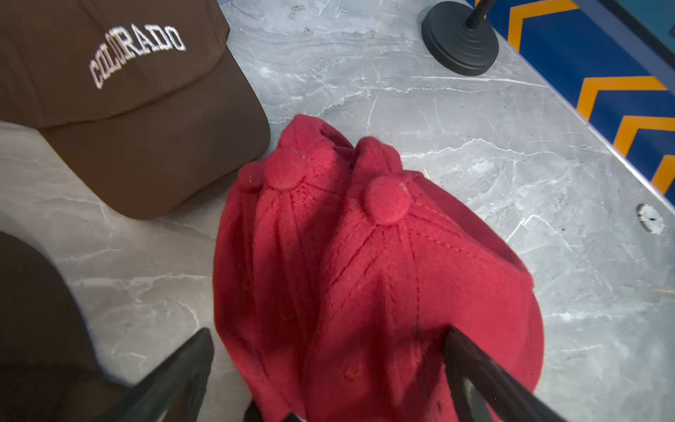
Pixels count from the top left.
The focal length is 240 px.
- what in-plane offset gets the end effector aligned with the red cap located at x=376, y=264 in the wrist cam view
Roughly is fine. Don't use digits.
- Right: two centimetres; up: four centimetres
